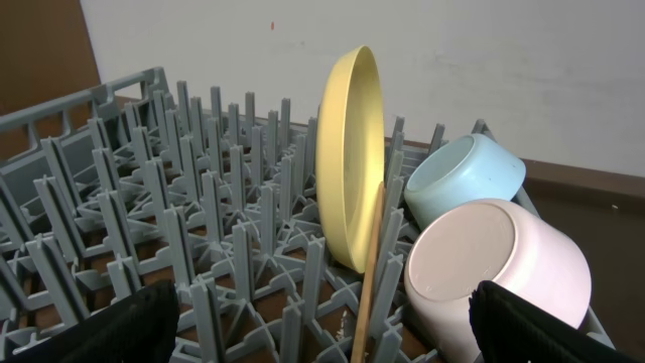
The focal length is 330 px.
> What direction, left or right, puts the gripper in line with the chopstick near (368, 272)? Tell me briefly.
That's right.
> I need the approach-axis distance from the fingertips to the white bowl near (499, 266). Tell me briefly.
Looks like 79 millimetres.
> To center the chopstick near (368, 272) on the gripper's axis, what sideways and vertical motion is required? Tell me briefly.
Go 34 millimetres right and 104 millimetres down.
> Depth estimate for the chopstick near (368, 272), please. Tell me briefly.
I'd say 256 millimetres.
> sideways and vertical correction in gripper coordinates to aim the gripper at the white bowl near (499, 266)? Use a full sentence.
It's 103 millimetres right and 56 millimetres down in the gripper's frame.
